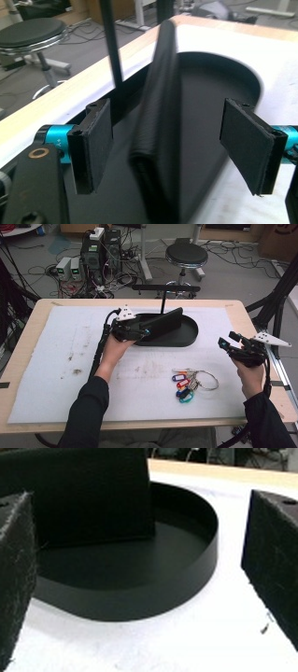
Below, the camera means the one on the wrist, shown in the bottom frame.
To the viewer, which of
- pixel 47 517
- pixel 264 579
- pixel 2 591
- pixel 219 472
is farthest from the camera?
pixel 219 472

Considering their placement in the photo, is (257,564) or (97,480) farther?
(97,480)

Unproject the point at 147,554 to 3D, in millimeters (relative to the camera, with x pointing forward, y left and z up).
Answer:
(323, 2, 5)

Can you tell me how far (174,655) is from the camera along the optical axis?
0.238 metres

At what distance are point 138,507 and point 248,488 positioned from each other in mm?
137

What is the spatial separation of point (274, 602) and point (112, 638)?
0.547ft

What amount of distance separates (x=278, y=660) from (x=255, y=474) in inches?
10.88

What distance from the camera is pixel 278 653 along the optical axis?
0.233 m

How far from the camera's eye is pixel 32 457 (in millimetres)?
299

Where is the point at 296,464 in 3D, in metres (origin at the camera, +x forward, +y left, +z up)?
(1.713, -0.654, 0.428)

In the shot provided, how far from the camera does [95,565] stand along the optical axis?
0.318m

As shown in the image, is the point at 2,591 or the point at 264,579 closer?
the point at 2,591

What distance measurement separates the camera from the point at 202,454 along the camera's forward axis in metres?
1.732

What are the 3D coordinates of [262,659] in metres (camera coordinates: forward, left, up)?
(0.231, -0.066, -0.058)

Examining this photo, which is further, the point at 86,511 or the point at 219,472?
the point at 219,472

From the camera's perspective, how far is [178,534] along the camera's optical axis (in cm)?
33.9

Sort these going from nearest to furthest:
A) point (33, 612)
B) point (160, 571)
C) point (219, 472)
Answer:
point (33, 612) → point (160, 571) → point (219, 472)

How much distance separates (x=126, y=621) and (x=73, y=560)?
9.2cm

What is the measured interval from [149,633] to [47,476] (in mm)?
156

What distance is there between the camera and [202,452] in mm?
1728

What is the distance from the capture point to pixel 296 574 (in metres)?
0.090

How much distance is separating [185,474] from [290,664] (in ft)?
0.938

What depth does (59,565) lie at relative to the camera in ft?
1.059
